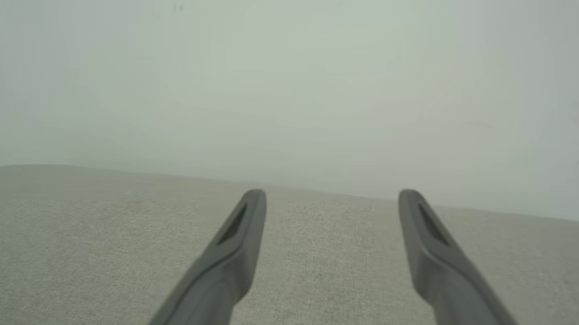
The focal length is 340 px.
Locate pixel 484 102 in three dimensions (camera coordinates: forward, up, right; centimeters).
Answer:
(54.7, 10.6, 33.5)

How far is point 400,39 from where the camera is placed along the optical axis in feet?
1.81

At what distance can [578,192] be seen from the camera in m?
0.55

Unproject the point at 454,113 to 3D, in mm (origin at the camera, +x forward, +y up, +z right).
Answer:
(569, 88, 292)

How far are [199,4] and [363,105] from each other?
0.35 metres

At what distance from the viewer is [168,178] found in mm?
580

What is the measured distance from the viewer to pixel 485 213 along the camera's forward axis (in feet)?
1.42

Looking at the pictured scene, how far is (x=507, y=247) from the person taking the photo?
1.167 ft

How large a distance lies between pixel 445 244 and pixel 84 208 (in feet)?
1.67

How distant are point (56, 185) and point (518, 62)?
0.77 metres

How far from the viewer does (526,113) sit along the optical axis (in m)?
0.53

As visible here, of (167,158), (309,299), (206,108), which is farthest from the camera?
(167,158)

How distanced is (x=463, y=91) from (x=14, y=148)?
1081 millimetres

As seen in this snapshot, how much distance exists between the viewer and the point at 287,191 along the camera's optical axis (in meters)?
0.51

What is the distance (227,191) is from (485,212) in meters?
0.37

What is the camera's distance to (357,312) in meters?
0.28

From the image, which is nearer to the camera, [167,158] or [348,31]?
[348,31]

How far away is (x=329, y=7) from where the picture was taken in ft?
1.86

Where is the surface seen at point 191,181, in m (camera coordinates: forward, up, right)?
(0.574, -0.031, -0.161)

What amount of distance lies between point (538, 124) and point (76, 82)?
0.93m

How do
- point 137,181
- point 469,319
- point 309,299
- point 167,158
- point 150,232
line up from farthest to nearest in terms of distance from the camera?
point 167,158, point 137,181, point 150,232, point 309,299, point 469,319

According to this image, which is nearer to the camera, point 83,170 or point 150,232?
point 150,232
